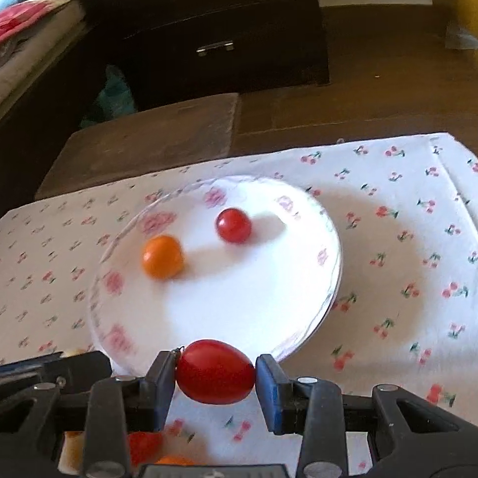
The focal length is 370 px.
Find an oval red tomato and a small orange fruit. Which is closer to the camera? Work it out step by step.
Oval red tomato: at (213, 373), depth: about 13.1 cm
Small orange fruit: at (161, 259), depth: about 28.2 cm
Comparison: 13.1 < 28.2
Closer: oval red tomato
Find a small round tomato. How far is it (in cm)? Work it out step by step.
Pixel: (233, 225)
Opposite edges: (215, 226), (251, 226)
Size in the image = 251 - 215 = 36 px
Physical size: about 2.8 cm
Depth = focal length * physical size / size in the image = 370 * 2.8 / 36 = 28.8 cm
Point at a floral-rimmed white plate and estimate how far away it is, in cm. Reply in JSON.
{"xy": [260, 294], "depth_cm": 26.2}
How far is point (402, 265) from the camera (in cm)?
24.4
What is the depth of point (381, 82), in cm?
82.4
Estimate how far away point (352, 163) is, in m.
0.32
